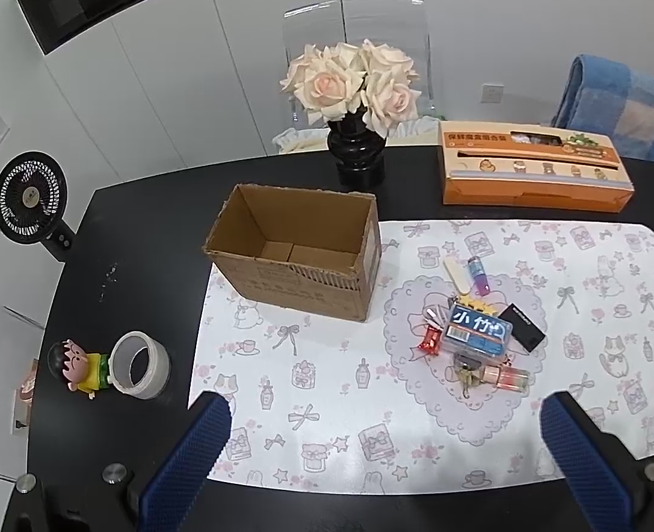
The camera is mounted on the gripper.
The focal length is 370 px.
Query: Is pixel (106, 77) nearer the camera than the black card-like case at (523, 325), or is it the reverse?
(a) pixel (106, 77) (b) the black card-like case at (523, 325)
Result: b
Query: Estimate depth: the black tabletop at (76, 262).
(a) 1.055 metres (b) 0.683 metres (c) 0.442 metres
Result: b
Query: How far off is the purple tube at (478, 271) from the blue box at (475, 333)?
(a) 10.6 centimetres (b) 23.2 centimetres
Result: a
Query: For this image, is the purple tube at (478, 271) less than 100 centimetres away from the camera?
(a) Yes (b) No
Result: a
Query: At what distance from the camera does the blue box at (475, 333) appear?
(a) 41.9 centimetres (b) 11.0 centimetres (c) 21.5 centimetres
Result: a
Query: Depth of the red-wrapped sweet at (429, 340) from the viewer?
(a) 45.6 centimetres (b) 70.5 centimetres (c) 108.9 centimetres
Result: a
